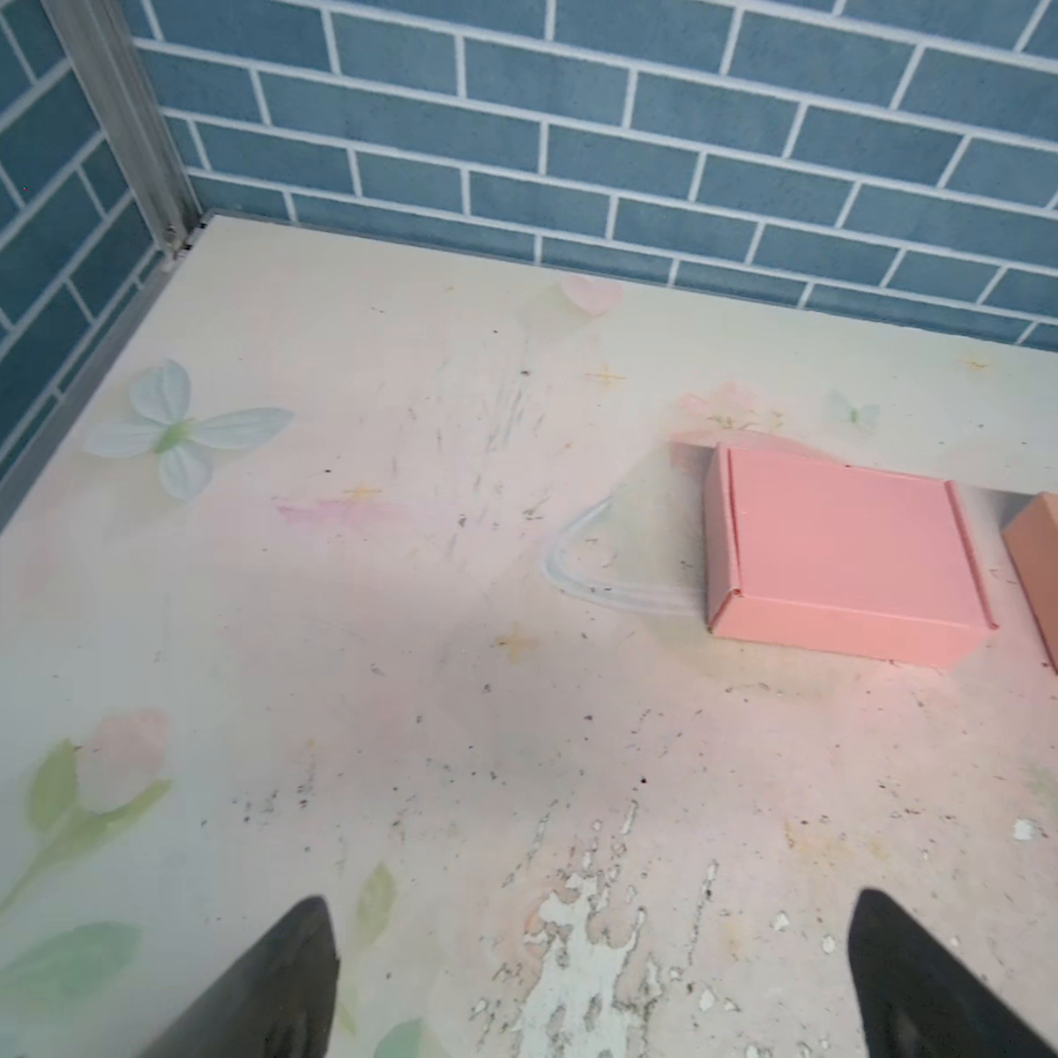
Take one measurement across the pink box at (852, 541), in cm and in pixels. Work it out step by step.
Actual span ≈ 11.1 cm
Edges: (836, 652), (863, 468)
Span in pixels = √((863 - 836)² + (652 - 468)²) = 186 px
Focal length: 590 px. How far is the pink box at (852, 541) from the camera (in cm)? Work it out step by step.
Distance = focal length · actual span / span in pixels = 590 · 11.1 / 186 = 35.2 cm
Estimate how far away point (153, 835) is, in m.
0.270
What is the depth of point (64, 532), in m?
0.338
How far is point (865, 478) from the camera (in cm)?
37.4
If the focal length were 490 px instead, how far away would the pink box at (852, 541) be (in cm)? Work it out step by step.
Distance = focal length · actual span / span in pixels = 490 · 11.1 / 186 = 29.2 cm
